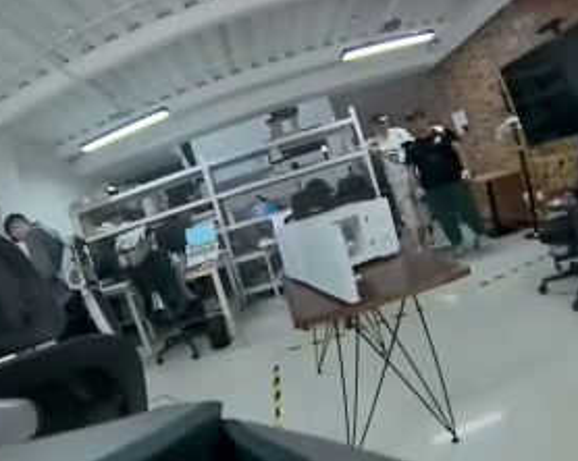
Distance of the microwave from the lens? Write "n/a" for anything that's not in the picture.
Roughly 109 cm.
